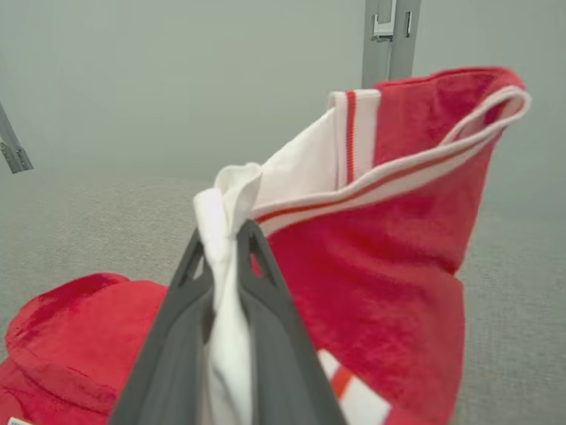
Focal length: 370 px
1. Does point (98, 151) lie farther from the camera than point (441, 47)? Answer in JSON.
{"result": true}
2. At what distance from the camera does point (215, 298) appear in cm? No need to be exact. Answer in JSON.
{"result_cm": 8}
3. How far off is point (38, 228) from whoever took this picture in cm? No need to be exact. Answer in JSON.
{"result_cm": 39}
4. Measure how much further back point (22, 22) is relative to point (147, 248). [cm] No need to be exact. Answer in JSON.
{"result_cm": 42}
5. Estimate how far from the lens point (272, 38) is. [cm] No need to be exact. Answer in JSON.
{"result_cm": 62}
